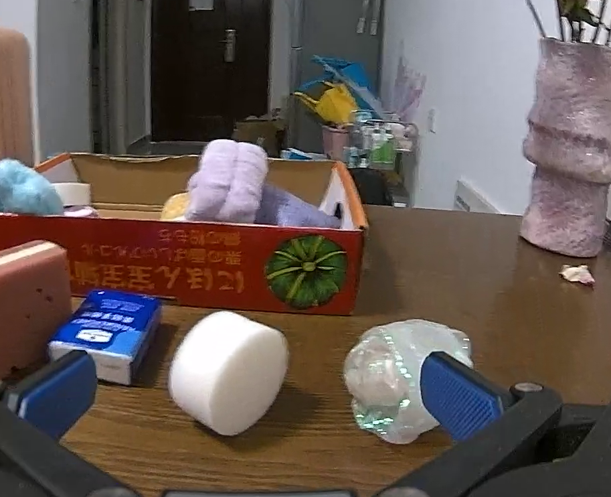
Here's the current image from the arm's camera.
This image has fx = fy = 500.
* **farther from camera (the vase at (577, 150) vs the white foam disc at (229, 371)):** The vase.
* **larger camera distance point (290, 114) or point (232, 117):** Point (232, 117).
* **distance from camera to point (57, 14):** 2.5 m.
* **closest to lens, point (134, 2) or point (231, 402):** Point (231, 402).
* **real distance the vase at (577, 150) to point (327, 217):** 0.3 m.
